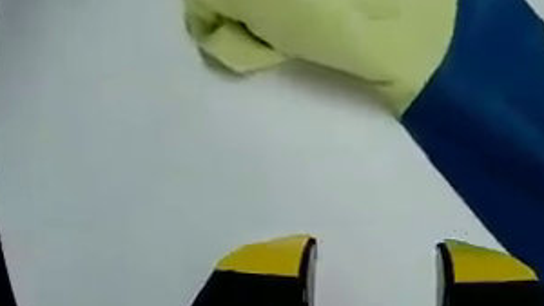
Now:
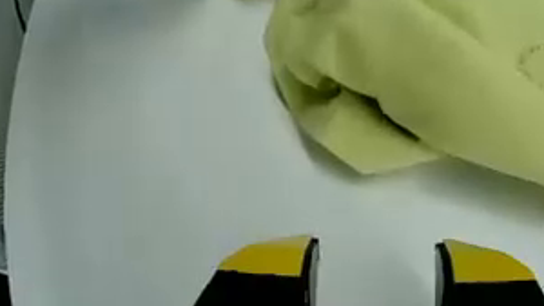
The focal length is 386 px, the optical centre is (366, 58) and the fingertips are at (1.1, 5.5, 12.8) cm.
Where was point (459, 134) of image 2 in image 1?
[303, 45]
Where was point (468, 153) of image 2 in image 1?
[303, 53]
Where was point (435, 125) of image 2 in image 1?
[287, 40]
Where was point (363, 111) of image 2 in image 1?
[239, 31]
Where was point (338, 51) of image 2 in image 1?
out of view
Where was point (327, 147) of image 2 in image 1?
[215, 56]
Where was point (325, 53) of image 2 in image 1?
out of view
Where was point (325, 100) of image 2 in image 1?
[216, 28]
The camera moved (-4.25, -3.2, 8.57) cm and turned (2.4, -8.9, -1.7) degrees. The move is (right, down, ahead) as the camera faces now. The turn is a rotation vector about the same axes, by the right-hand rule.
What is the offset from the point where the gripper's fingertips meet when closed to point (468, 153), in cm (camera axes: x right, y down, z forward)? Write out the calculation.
Match in image 1: (303, 53)
Lens distortion: small
With the camera's turn undone = (303, 53) rotated by (-2.4, 8.9, 1.7) degrees = (363, 68)
Parallax in x = 363 − 468 = -105 px
Pixels from centre = 363 − 366 = -3 px
Depth = (focal length × move right − pixels from centre × move ahead) ÷ parallax = (386 × (-4.25) − (-3) × 8.57) ÷ (-105) = (-1640.5 − (-25.71)) ÷ (-105) = -1614.79 ÷ (-105) = 15.4 cm
Right of the camera ≈ 4.3 cm
Down from the camera ≈ 4.0 cm
Offset = (right, down, depth) − fingertips = (4.3, 4.0, 15.4) − (1.1, 5.5, 12.8) = (3.2, -1.5, 2.6) cm
Between the fingers? no
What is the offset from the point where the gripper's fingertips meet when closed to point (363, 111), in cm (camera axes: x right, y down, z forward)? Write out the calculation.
Match in image 1: (239, 31)
Lens distortion: small
With the camera's turn undone = (239, 31) rotated by (-2.4, 8.9, 1.7) degrees = (303, 45)
Parallax in y = 45 − 111 = -66 px
Pixels from centre = 45 − 58 = -13 px
Depth = (focal length × move down − pixels from centre × move ahead) ÷ parallax = (386 × (-3.2) − (-13) × 8.57) ÷ (-66) = (-1235.2 − (-111.41)) ÷ (-66) = -1123.79 ÷ (-66) = 17.0 cm
Right of the camera = (x − centre x) × depth ÷ focal length = (363 − 366) × 17.0 ÷ 386 = -0.1 cm
Down from the camera = (y − centre y) × depth ÷ focal length = (111 − 58) × 17.0 ÷ 386 = 2.3 cm
Offset = (right, down, depth) − fingertips = (-0.1, 2.3, 17.0) − (1.1, 5.5, 12.8) = (-1.2, -3.2, 4.2) cm
Between the fingers? no
